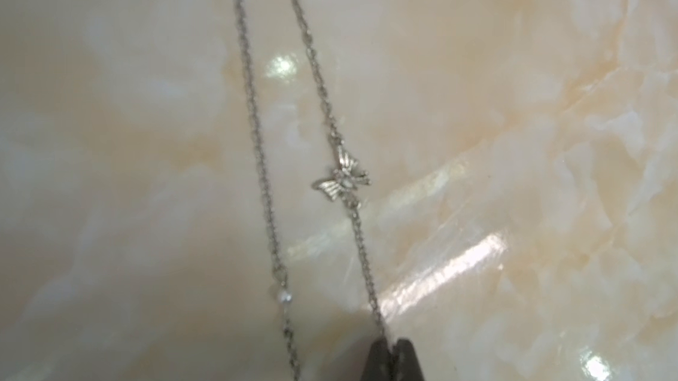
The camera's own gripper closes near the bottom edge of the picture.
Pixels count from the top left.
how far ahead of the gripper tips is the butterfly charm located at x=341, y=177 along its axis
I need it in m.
0.021
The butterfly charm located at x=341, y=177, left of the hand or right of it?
left
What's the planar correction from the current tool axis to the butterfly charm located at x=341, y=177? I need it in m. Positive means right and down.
(-0.013, -0.036)
